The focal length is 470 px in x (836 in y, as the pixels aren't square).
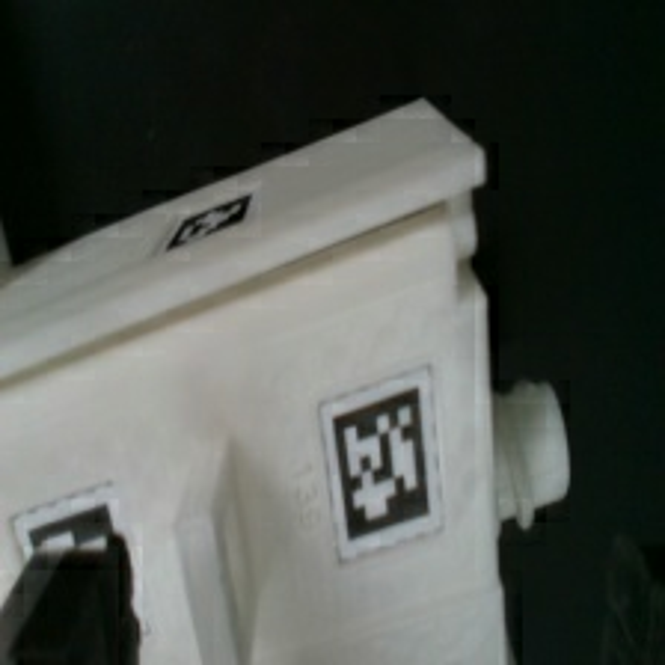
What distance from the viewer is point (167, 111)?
5.73 inches

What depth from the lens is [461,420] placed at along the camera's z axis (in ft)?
0.352

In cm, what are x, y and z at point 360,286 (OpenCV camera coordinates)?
(0.5, -0.5, 10.0)

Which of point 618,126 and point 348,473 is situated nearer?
point 348,473

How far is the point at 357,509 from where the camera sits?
112mm

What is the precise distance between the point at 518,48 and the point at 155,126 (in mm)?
113

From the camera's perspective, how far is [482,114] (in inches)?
5.91

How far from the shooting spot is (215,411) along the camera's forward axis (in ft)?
0.344

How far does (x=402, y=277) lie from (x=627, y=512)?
13.6cm

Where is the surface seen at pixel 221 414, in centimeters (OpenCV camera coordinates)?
(-2.6, 1.1, 10.5)

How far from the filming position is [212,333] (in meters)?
0.102

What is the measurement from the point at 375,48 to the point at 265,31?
34mm

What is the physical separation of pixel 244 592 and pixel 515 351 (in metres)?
0.108

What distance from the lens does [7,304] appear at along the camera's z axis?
4.80 inches

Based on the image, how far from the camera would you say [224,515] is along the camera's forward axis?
96 millimetres

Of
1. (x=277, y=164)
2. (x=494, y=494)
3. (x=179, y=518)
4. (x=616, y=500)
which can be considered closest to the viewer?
(x=179, y=518)

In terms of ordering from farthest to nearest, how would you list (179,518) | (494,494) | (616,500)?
1. (616,500)
2. (494,494)
3. (179,518)

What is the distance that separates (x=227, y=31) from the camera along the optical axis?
14.2 cm

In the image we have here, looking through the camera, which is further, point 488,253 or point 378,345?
point 488,253

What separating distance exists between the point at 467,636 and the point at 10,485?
111 millimetres

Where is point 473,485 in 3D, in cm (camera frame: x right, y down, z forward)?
(3.2, 2.1, 11.1)

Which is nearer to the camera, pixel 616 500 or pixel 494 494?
pixel 494 494

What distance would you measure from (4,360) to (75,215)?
57 mm
